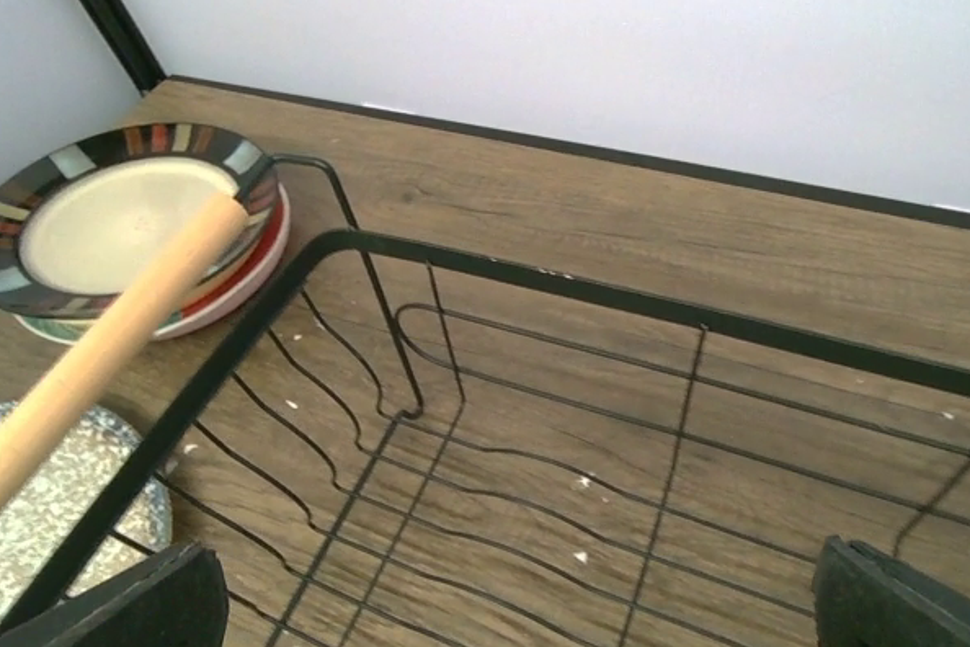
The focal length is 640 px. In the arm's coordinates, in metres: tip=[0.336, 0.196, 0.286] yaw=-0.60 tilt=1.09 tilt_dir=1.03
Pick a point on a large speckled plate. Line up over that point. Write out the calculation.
Large speckled plate: pixel (30, 528)
Where the gripper would land: below the image
Offset right in the image ≈ -0.342 m
Offset up in the image ≈ 0.119 m
Image right, in the arm's axes = (cos(yaw), sin(yaw)) = (cos(-0.60), sin(-0.60)) = (0.825, -0.565)
Image up, in the arm's axes = (-sin(yaw), cos(yaw)) = (0.565, 0.825)
Move = offset right * image right + offset up * image up = -0.342 * (0.825, -0.565) + 0.119 * (0.565, 0.825) = (-0.215, 0.291) m
Target = tip + move = (0.336, 0.196) + (-0.215, 0.291) = (0.121, 0.487) m
Length of the move = sqrt((-0.215)^2 + 0.291^2) = 0.362 m
Already lined up (within 0.02 m)? 0.362 >= 0.02, so no
